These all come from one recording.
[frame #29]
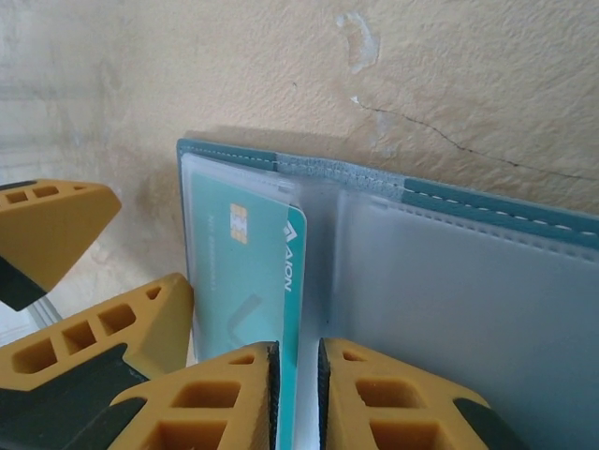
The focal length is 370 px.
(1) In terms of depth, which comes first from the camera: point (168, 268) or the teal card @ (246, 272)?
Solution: teal card @ (246, 272)
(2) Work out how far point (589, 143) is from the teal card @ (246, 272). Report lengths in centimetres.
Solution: 8.7
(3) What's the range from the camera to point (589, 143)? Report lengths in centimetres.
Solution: 6.0
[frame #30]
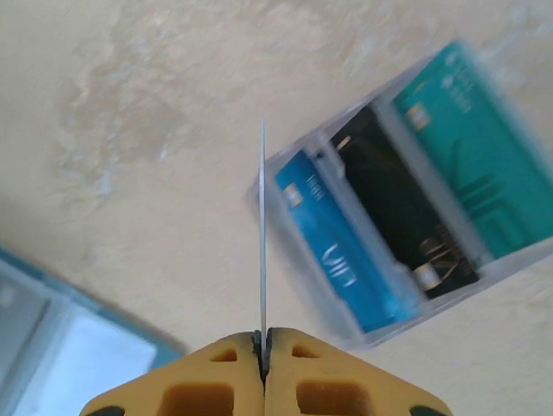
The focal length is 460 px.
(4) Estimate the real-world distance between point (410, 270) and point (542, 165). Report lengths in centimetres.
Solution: 7.1
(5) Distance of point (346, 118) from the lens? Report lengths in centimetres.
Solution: 22.2
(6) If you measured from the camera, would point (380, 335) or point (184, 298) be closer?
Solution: point (380, 335)
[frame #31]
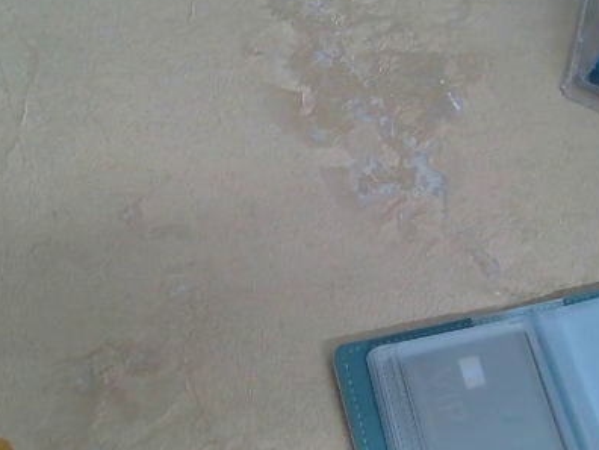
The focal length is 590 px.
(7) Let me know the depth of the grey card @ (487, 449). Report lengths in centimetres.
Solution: 20.5
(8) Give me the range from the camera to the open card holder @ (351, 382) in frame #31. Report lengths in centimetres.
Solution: 21.3
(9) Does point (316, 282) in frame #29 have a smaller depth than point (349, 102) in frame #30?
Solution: Yes.
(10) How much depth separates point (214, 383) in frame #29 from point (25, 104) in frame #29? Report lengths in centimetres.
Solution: 24.0
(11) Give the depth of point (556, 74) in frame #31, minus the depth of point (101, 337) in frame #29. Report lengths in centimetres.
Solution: 17.9
